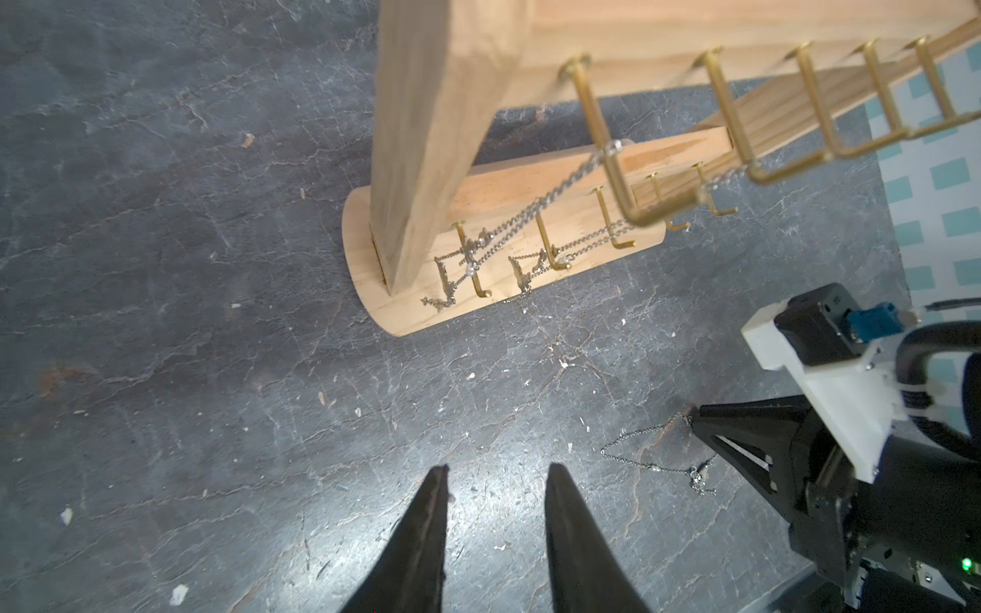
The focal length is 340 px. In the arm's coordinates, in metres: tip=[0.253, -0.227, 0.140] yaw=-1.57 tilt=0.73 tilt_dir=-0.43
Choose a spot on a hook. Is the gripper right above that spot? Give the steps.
Hook: at (628, 245)
Going straight down, the gripper lands at: (422, 422)
Gap right in the image ≈ 0.150 m
Gap up in the image ≈ 0.117 m
Image right, in the arm's axes = (cos(yaw), sin(yaw)) = (cos(-1.57), sin(-1.57)) = (0.001, -1.000)
Image up, in the arm's axes = (-sin(yaw), cos(yaw)) = (1.000, 0.001)
Move = gap right * image right + gap up * image up = 0.150 * (0.001, -1.000) + 0.117 * (1.000, 0.001) = (0.117, -0.150) m
New position = tip + move = (0.253, -0.227) + (0.117, -0.150) = (0.370, -0.377) m
Length of the move = sqrt(0.117^2 + (-0.150)^2) = 0.190 m
Lined up (within 0.02 m)? 0.190 >= 0.02, so no
